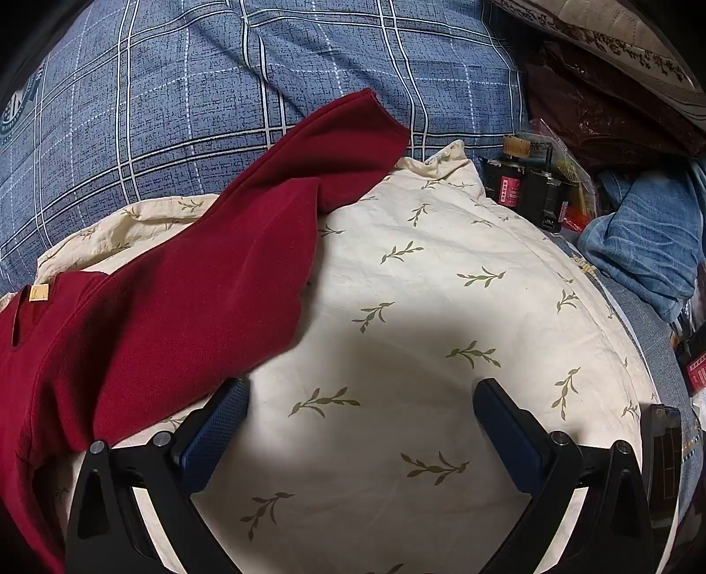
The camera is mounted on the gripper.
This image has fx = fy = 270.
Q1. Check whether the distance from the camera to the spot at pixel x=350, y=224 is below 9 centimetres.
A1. Nope.

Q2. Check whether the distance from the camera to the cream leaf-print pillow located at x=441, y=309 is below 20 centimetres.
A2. Yep.

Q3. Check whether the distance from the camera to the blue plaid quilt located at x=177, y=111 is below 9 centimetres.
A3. Nope.

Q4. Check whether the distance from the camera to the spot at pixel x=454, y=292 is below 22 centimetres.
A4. Yep.

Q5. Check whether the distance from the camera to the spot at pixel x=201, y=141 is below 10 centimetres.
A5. Nope.

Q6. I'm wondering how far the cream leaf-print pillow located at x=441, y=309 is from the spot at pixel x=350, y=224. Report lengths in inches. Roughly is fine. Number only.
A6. 4

